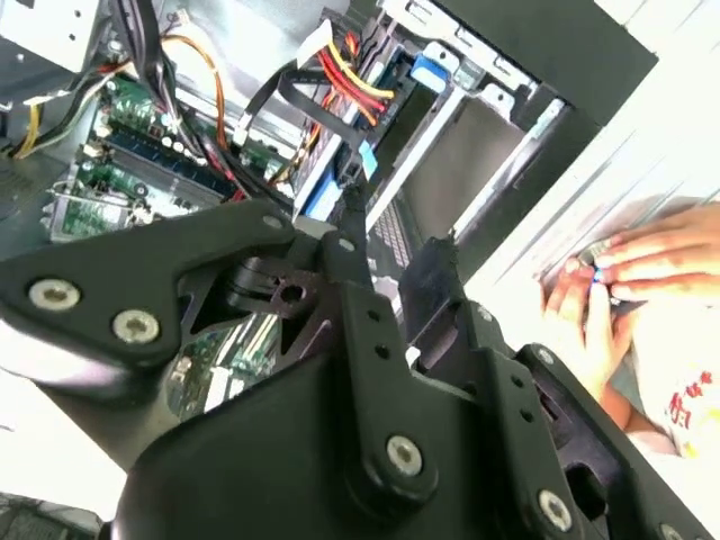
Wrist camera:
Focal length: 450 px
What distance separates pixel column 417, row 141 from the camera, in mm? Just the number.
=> 228
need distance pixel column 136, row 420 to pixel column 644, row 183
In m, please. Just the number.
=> 0.481
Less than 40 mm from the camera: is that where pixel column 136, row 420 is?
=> no
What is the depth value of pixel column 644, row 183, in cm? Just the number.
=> 42.2
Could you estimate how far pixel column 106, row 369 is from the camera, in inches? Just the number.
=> 2.4
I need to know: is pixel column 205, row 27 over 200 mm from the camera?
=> yes
